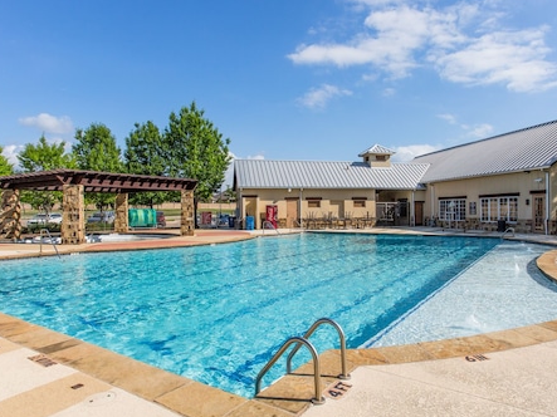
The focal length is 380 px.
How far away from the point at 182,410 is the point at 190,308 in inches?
210

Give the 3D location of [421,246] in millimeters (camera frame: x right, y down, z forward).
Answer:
(6879, 1833, 17769)

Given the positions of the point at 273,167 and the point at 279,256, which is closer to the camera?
the point at 279,256

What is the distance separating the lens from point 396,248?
17.6m

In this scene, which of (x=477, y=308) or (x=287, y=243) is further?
(x=287, y=243)

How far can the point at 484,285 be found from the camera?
359 inches

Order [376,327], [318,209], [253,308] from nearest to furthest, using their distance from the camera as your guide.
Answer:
1. [376,327]
2. [253,308]
3. [318,209]

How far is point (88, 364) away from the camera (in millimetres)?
4188

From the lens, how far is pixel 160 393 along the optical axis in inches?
136

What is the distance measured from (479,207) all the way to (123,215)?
23.1m

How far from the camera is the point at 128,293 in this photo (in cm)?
967

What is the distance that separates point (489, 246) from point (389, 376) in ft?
52.0

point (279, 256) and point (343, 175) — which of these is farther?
point (343, 175)

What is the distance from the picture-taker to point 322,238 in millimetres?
22777

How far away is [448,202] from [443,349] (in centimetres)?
2429

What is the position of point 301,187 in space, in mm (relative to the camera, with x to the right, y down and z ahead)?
(1735, -1536, 28101)

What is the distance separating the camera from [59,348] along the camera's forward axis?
475cm

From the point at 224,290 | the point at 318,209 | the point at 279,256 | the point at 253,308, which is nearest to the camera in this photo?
the point at 253,308

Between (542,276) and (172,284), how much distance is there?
9.71 m

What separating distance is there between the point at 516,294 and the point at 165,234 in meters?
20.1

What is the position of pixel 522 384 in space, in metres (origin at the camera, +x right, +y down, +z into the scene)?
(2.20, 1.59, 3.29)

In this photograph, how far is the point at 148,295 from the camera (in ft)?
30.8

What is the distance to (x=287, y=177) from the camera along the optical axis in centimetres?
2894
